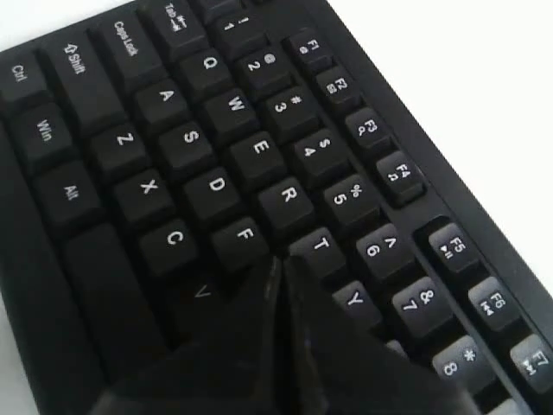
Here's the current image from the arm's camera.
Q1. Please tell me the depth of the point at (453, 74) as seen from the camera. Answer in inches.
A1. Around 7.1 inches

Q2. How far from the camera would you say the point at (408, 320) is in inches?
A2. Around 4.9 inches

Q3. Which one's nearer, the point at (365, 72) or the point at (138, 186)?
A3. The point at (138, 186)

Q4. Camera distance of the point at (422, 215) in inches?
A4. Around 5.5 inches

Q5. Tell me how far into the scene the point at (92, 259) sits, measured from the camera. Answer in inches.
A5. Around 5.0 inches

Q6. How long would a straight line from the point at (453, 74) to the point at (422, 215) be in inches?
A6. Around 2.9 inches

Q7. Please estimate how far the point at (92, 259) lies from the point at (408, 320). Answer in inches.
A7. Around 3.7 inches

